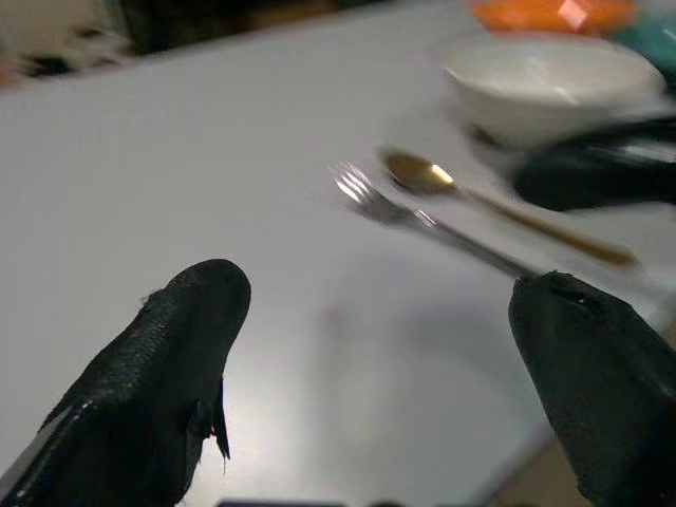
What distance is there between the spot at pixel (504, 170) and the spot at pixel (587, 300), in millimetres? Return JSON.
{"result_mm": 248}

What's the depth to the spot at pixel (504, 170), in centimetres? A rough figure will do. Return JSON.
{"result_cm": 30}

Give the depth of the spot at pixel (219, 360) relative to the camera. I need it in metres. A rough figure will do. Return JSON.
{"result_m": 0.08}

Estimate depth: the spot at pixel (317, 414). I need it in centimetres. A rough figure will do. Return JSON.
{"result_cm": 17}

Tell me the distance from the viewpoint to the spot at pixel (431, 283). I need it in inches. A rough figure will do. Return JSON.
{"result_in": 9}

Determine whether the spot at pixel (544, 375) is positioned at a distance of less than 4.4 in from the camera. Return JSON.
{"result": true}

